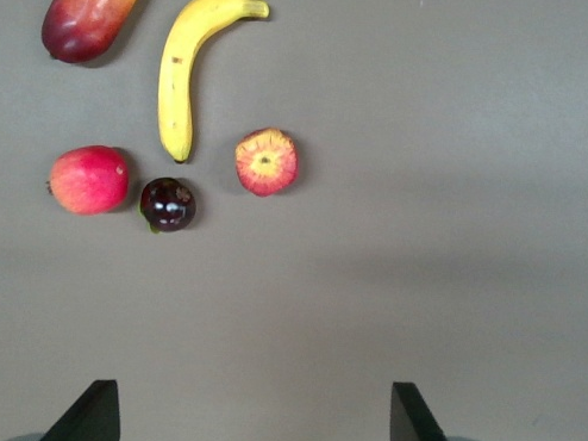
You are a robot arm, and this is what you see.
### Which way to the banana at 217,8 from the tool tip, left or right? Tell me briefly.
Confirmed: left.

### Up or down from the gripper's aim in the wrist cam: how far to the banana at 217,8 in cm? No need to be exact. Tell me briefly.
26 cm up relative to the gripper axis.

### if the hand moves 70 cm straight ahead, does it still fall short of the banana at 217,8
no

